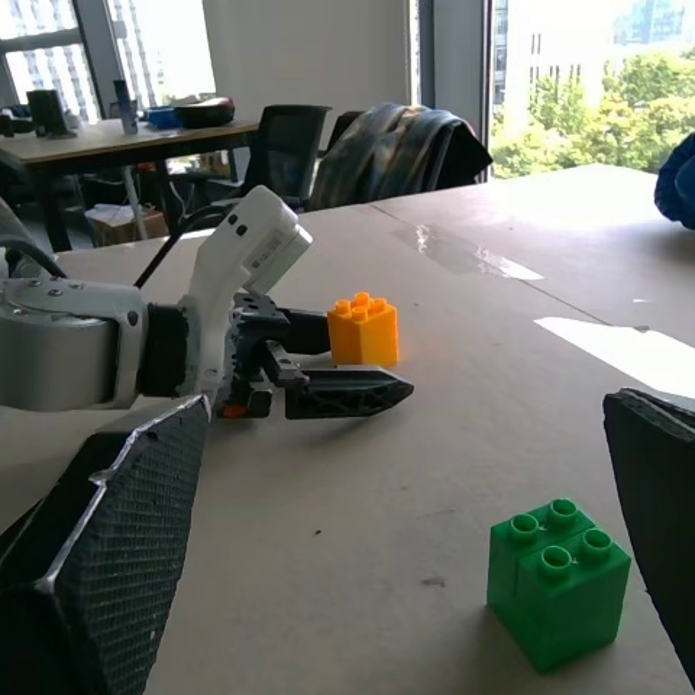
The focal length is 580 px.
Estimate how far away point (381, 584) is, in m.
0.220
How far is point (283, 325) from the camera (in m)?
0.319
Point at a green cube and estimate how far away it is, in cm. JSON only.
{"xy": [559, 571], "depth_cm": 17.0}
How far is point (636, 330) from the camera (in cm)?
38.4
